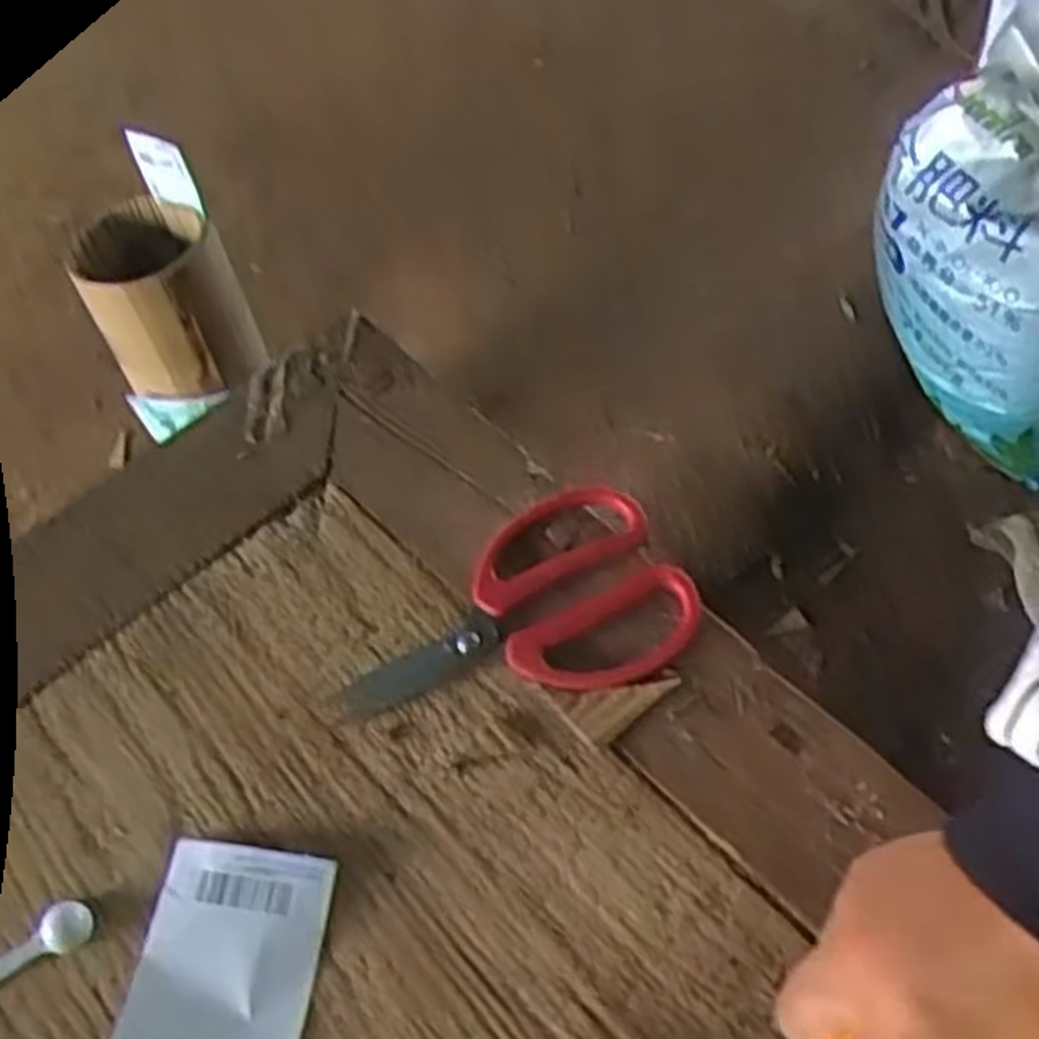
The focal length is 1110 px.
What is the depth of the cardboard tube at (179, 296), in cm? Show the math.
Opposite edges: (119, 204), (214, 394)
Real size ≈ 19.8 cm
Apparent size = √((214 − 119)² + (394 − 204)²) = 212 px
Distance from the camera = focal length × real size / apparent size = 1110 × 19.8 / 212 = 103.7 cm
